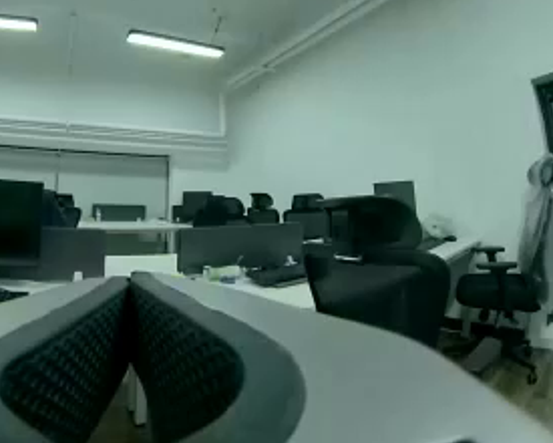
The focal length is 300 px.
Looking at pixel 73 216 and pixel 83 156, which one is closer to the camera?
pixel 73 216

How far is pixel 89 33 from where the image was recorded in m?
2.867

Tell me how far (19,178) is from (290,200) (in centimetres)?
376.6

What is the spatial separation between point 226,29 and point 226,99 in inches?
57.94

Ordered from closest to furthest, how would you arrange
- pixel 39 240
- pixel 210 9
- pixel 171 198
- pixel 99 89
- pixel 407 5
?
pixel 39 240 < pixel 407 5 < pixel 210 9 < pixel 99 89 < pixel 171 198

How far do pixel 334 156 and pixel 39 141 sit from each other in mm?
3893

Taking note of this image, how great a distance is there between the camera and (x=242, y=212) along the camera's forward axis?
2687 millimetres

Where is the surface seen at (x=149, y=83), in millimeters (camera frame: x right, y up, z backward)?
(-1837, 2083, -4044)

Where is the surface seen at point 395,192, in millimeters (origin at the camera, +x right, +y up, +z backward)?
(915, 189, -2519)

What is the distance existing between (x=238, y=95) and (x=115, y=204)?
2.612m

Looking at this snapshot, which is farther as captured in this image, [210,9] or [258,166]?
[258,166]

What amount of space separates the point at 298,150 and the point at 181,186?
1.954 metres

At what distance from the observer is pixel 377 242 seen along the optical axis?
3.122ft

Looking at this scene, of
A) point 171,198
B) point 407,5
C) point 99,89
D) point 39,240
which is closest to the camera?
point 39,240

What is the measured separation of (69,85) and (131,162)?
1.556 meters

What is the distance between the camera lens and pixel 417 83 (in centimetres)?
273.1

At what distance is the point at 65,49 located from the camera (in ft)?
10.016

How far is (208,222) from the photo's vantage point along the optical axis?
2515 mm

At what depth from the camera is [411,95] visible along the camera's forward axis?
2.798m

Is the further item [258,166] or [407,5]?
[258,166]

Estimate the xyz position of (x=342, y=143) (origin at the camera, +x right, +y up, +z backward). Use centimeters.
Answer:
(74.2, 79.7, -343.7)

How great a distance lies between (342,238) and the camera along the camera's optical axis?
3.246 feet

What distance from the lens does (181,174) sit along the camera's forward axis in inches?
184.42
